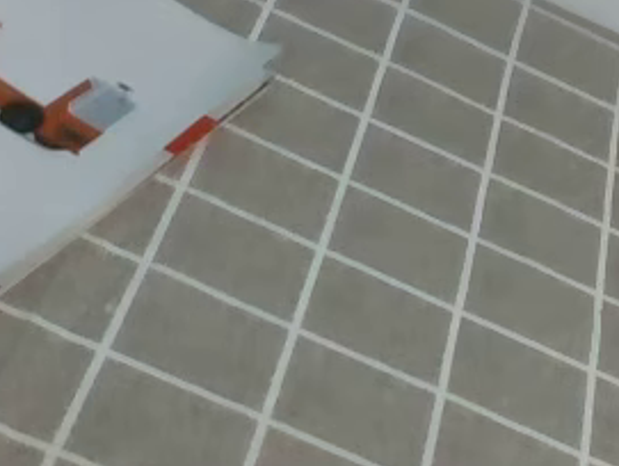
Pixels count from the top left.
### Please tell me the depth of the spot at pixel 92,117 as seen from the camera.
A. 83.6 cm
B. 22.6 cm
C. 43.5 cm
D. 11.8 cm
C

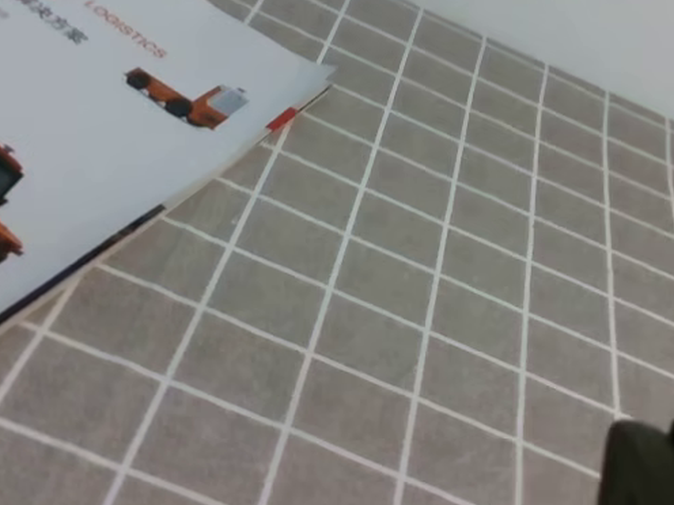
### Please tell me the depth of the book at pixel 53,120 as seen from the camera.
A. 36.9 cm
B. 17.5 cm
A

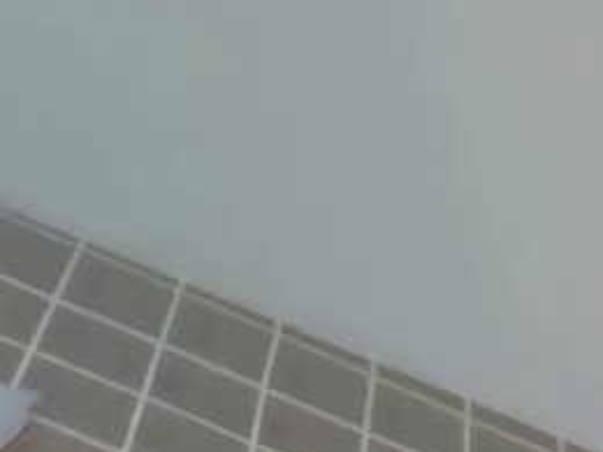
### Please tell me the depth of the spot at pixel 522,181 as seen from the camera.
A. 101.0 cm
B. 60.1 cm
B

